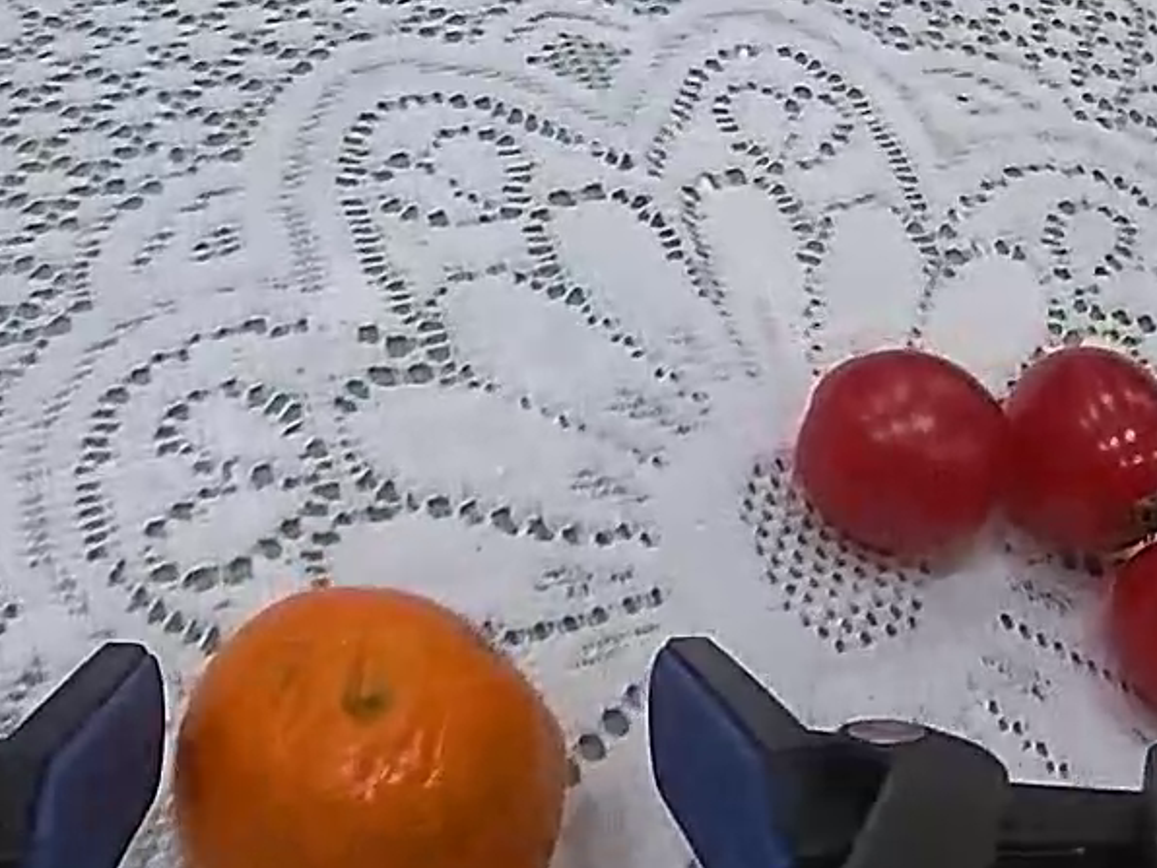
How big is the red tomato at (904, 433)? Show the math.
Real size: about 2.9 cm
Opposite edges: (876, 548), (924, 354)
Size in the image = sqrt((924 - 876)^2 + (548 - 354)^2) = 200 px
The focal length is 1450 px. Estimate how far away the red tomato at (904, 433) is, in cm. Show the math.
Distance = focal length * real size / size in the image = 1450 * 2.9 / 200 = 21.0 cm
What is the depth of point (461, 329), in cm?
23.7
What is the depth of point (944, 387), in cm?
20.2
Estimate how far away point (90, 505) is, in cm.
21.2
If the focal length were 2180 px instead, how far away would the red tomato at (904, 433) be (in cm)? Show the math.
Distance = focal length * real size / size in the image = 2180 * 2.9 / 200 = 31.6 cm
